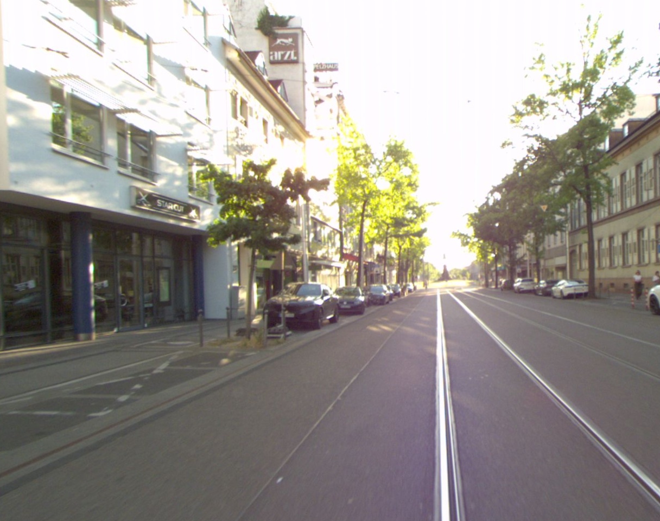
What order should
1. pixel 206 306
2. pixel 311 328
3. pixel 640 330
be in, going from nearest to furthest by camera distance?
pixel 640 330, pixel 311 328, pixel 206 306

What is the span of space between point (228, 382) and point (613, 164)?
31.4 m

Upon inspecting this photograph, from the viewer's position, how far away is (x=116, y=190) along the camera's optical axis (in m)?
15.6

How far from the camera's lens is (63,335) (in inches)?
611

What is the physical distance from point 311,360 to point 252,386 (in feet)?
8.54

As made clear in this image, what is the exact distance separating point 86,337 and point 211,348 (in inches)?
143

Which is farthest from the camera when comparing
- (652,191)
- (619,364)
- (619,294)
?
(619,294)

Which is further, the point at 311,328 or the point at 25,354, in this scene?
the point at 311,328

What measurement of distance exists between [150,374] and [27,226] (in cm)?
629

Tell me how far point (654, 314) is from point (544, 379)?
1336cm

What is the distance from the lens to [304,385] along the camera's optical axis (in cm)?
857

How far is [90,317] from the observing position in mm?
15397

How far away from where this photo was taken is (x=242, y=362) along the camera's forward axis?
11752 millimetres

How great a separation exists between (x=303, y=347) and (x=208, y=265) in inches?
392

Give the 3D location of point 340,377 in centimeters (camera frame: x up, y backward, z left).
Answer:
(-211, -891, -27)

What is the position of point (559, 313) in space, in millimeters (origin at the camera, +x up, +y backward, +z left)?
(-2383, -20749, -10524)

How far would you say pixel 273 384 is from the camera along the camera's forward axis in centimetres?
887

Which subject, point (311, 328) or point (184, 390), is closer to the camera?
point (184, 390)

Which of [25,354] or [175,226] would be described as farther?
[175,226]

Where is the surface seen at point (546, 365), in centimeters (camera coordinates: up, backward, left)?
(-197, -856, -409)

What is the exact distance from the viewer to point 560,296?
32531mm

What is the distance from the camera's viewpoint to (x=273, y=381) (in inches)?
363

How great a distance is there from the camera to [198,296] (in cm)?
2181
